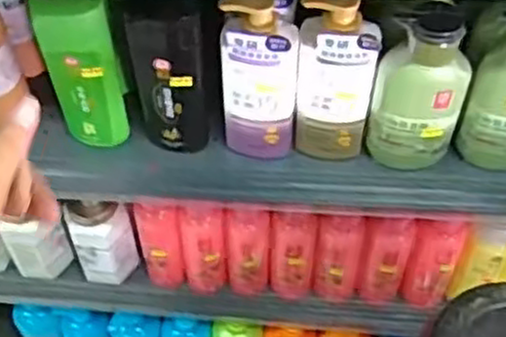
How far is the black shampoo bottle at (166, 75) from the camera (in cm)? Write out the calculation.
Opposite edges: (164, 0), (180, 152)
Actual span ~ 15.9 cm
Span in pixels = sqrt((180 - 164)**2 + (152 - 0)**2) = 153 px
Focal length ~ 740 px
Depth = focal length * actual span / span in pixels = 740 * 15.9 / 153 = 76.9 cm
